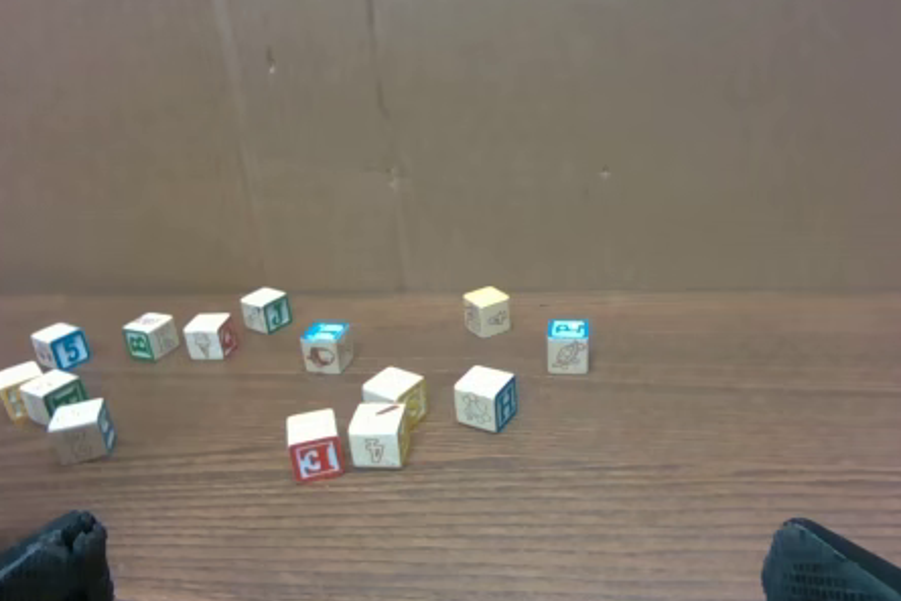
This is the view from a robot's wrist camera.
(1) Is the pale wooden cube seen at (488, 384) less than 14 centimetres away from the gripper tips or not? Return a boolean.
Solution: false
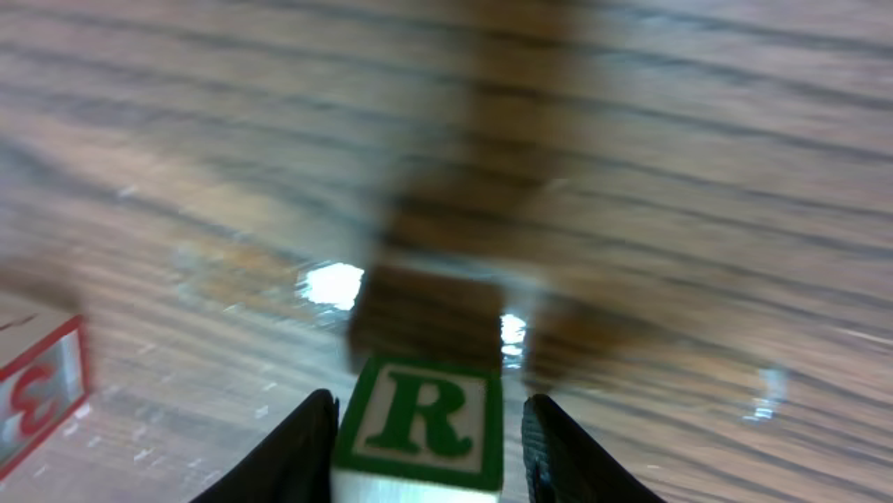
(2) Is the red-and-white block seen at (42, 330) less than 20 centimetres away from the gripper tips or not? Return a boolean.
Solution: true
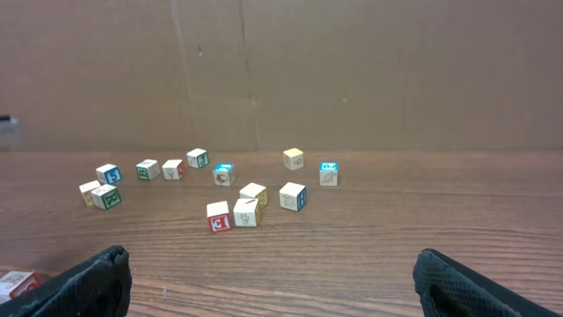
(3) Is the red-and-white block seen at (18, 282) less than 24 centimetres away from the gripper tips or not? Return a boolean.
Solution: false
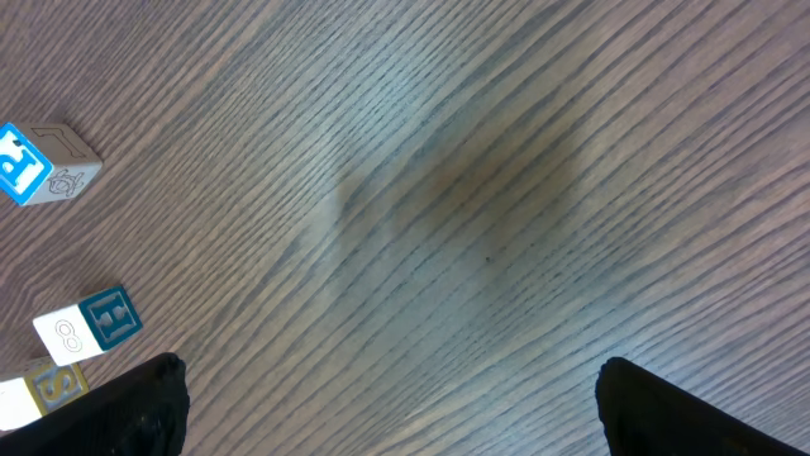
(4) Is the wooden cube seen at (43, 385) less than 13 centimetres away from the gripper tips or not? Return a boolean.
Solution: false
